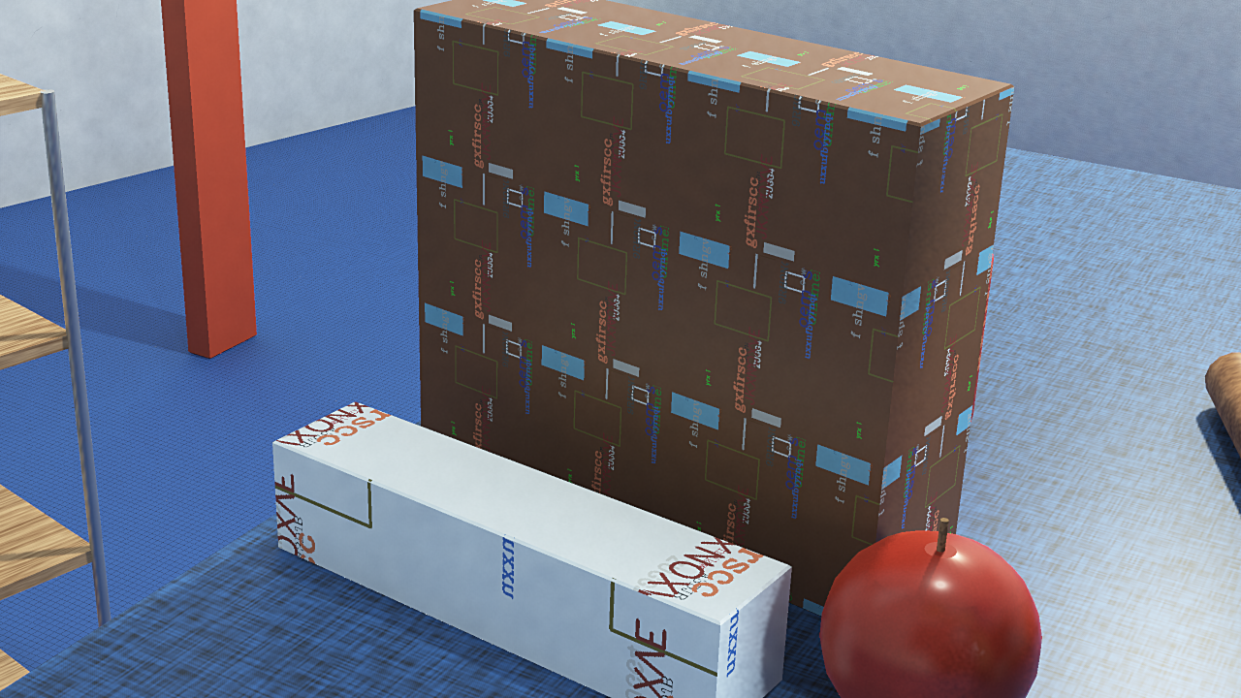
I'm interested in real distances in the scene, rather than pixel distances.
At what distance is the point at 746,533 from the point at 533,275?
0.119 metres

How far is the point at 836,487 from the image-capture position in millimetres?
551

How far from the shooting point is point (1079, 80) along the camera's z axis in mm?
3813

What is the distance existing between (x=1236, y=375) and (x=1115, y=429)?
5.4 cm

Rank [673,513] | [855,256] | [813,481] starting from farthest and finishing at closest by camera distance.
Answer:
[673,513] > [813,481] > [855,256]

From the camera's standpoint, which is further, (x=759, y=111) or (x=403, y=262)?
(x=403, y=262)

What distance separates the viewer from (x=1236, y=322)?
82.1 cm

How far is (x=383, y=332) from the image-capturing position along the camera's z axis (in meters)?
3.067

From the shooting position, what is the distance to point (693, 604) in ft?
1.633

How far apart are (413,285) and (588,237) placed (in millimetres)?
2719

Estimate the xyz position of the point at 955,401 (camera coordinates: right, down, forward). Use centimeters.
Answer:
(11.2, 1.8, 56.8)

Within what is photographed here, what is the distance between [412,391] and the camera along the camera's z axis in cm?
284.8

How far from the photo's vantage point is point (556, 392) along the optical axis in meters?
0.617

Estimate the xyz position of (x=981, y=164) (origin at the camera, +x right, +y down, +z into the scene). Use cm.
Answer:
(11.3, -5.8, 53.2)

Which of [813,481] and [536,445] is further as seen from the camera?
[536,445]

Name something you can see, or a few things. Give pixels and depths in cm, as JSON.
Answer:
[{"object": "box", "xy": [705, 269], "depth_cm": 55.7}]

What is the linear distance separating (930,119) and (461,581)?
0.208 metres

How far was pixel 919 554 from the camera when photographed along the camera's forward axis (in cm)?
49.6
